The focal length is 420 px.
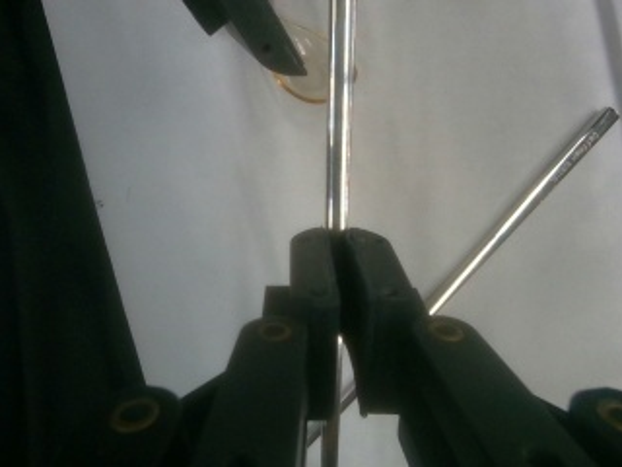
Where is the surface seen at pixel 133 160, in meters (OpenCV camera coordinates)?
(-0.071, -0.029, 0.166)

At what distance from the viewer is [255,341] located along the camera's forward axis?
0.06 metres

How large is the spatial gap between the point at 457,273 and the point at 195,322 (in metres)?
0.11

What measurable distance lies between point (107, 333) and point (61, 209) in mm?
53

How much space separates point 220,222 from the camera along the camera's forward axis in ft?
0.56

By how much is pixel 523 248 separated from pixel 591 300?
38 millimetres

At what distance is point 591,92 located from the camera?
180mm

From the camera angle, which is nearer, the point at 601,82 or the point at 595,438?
the point at 595,438

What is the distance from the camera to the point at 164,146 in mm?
167

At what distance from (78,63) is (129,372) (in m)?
0.12

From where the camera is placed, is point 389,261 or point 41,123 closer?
point 389,261

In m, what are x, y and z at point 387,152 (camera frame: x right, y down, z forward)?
(0.031, -0.033, 0.174)

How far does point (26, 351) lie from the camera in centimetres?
17.0

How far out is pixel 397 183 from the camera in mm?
175

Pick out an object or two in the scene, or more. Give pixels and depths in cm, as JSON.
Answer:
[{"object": "thin shiny metal rod", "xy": [335, 146], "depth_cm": 9.3}]

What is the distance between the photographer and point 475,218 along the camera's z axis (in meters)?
0.18

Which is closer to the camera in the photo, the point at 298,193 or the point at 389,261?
the point at 389,261

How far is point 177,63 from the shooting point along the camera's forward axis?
0.17 metres
